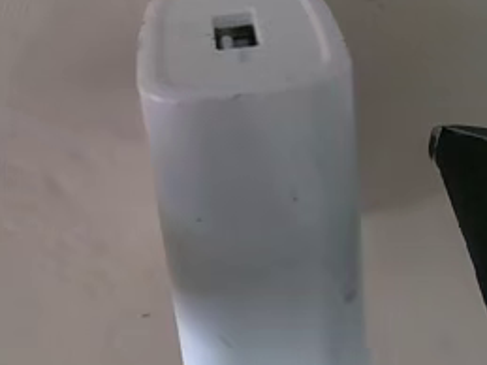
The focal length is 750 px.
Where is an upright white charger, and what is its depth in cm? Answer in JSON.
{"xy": [256, 192], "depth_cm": 8.4}
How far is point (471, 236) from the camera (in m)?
0.092
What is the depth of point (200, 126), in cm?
8.3
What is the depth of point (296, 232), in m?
0.086
